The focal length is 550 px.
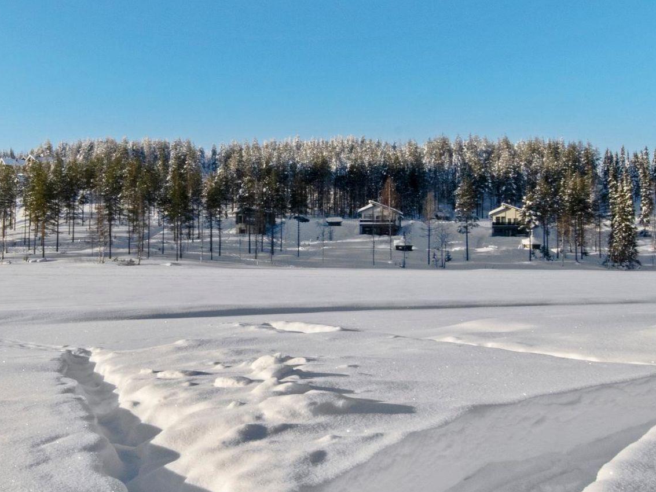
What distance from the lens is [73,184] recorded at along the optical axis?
61327 millimetres

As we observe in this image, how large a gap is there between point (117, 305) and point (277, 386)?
8.05m

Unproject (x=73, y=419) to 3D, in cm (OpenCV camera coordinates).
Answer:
(-166, 112, 334)

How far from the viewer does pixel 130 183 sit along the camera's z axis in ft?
192

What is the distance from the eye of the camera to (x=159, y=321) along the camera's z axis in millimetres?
9112

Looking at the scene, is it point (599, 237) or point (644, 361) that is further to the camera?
point (599, 237)

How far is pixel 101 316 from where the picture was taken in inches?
369

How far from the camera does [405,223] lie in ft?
252

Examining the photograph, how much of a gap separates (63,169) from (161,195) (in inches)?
487

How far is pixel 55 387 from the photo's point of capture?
4.13 m

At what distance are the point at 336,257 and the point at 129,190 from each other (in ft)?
79.2

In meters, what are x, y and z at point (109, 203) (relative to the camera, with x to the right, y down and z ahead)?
(-23.50, -4.56, 55.20)

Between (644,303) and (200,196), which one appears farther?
(200,196)

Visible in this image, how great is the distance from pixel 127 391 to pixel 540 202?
2747 inches

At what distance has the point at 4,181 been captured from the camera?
203 feet

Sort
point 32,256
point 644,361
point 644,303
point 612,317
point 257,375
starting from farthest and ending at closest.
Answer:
point 32,256 → point 644,303 → point 612,317 → point 644,361 → point 257,375

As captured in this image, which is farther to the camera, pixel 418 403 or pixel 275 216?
pixel 275 216

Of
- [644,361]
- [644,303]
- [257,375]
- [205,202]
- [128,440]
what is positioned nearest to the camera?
[128,440]

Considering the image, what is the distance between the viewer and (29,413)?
3358 mm

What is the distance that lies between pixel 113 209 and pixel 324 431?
61667mm

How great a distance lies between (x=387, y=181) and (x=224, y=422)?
257 ft

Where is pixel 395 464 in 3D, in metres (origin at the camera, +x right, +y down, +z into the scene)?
(0.31, 1.11, 2.93)

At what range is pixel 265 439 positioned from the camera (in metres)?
2.99
